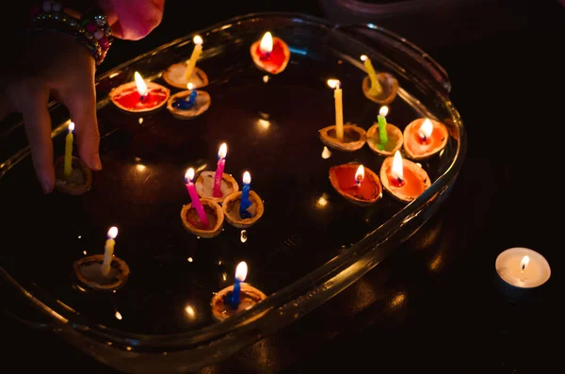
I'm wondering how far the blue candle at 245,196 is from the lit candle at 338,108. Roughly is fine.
4 inches
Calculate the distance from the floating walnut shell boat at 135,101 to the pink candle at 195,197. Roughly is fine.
4 inches
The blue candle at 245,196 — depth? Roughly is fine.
24 inches
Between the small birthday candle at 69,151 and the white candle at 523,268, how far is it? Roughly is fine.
12 inches
